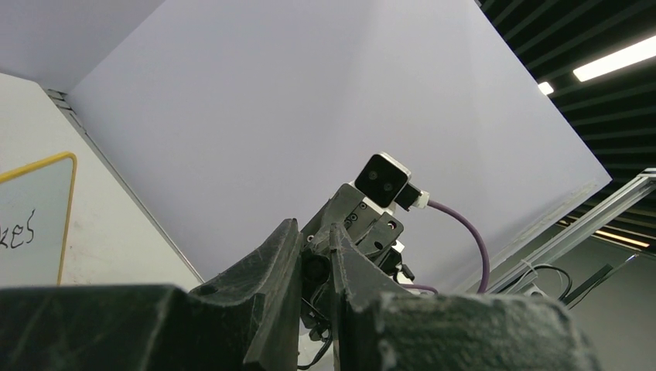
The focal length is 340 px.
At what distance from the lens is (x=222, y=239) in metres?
0.844

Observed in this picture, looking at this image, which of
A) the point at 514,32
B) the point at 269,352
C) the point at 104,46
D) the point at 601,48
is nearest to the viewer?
the point at 269,352

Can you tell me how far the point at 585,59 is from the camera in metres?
2.419

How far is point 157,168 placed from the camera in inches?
33.49

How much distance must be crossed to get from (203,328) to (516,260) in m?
0.901

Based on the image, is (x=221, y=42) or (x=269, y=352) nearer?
(x=269, y=352)

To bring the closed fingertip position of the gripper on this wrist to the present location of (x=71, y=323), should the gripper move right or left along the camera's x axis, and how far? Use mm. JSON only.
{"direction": "left", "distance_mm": 20}

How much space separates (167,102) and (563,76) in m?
2.916

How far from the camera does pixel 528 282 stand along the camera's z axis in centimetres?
68.6

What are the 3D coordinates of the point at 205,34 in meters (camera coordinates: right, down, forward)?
(-0.298, -0.384, 0.821)

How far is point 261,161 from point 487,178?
53.9 centimetres

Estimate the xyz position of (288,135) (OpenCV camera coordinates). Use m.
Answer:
(-0.091, -0.132, 0.815)

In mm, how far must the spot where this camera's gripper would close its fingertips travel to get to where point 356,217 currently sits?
137

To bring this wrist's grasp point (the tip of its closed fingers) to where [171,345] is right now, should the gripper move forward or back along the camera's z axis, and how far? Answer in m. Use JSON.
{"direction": "back", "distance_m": 0.114}

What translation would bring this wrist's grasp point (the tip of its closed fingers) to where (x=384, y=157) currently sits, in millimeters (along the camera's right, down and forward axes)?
(59, -47, 162)

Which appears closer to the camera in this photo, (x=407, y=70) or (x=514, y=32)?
(x=407, y=70)

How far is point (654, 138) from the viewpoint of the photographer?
98.48 inches

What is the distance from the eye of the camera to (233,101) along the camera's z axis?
2.701ft

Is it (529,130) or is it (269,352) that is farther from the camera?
(529,130)

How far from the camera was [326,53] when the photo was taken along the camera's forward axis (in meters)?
0.796

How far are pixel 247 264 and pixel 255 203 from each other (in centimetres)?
75.3

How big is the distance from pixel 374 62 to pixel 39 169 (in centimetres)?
67.1

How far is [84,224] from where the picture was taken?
1.936 feet

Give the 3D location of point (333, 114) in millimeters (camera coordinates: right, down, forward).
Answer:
(16, -182, 803)

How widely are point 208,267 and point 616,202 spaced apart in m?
0.926

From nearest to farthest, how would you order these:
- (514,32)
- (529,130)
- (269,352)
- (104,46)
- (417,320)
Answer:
(417,320) < (269,352) < (529,130) < (104,46) < (514,32)

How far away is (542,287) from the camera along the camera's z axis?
2.314 feet
